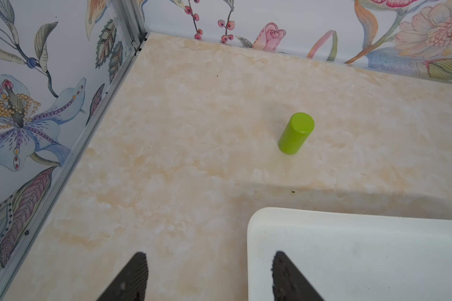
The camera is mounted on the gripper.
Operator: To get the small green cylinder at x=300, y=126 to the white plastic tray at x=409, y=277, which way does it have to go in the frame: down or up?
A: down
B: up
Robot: A
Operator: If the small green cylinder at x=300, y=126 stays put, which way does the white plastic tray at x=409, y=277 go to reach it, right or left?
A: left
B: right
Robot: A
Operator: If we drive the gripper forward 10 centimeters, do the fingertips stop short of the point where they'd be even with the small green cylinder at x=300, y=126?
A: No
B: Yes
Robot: B
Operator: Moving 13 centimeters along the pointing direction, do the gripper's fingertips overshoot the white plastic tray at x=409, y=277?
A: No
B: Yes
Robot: B
